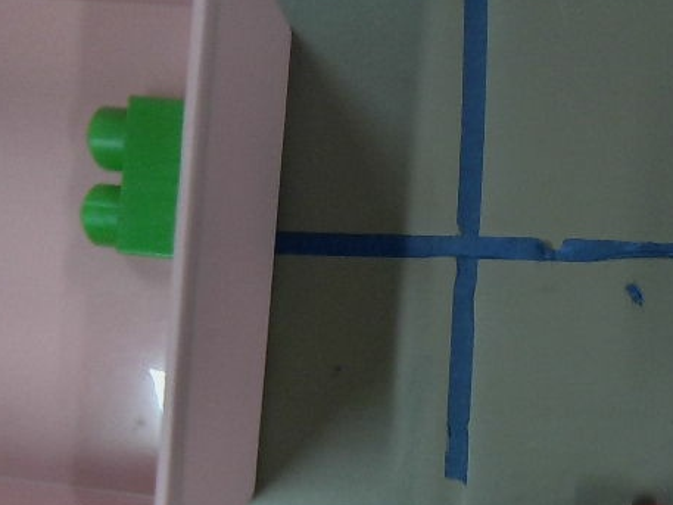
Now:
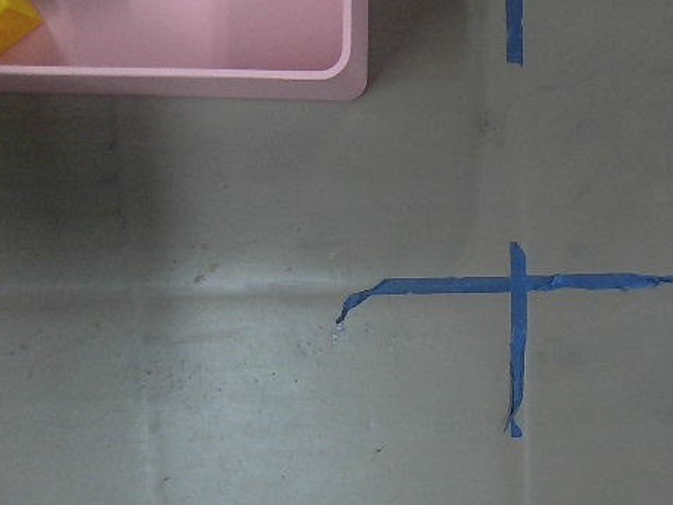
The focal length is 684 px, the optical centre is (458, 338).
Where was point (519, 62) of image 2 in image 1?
[462, 475]
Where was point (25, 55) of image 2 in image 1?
out of view
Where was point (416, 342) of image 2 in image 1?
out of view
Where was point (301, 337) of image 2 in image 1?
out of view
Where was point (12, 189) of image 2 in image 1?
out of view
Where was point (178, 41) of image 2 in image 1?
[16, 413]
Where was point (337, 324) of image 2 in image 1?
out of view
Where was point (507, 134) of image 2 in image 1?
out of view
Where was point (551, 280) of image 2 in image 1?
out of view
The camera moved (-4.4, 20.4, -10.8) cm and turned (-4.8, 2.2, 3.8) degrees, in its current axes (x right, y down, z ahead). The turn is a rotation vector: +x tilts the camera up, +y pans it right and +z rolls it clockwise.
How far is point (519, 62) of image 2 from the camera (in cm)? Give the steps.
In image 1: (462, 475)
Lens distortion: small
Without the rotation = (462, 475) rotated by (4.8, -2.2, -3.8) degrees = (443, 417)
Shift in y = 417 − 62 = 355 px
Pixels from centre = 417 − 338 = 79 px
Depth = (focal length × move down − pixels from centre × move ahead) ÷ shift = (684 × 20.4 − 79 × (-10.8)) ÷ 355 = (13953.6 − (-853.2)) ÷ 355 = 14806.8 ÷ 355 = 41.7 cm
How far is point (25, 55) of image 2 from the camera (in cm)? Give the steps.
In image 1: out of view, so can't triangulate
Depth ≈ 42.0 cm
